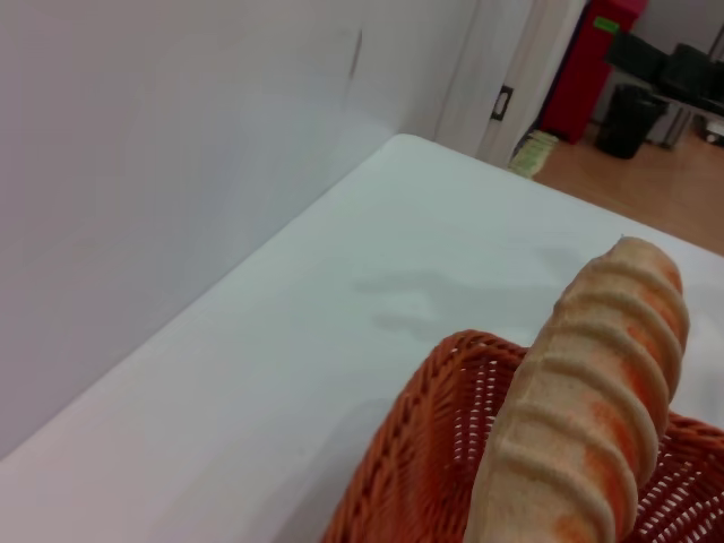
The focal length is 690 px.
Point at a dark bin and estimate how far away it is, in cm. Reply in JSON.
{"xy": [635, 110], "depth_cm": 257.7}
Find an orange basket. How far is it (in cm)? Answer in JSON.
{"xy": [411, 487], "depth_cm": 35.4}
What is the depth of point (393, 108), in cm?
74.1
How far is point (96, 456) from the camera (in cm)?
38.8
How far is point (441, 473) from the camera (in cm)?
39.6
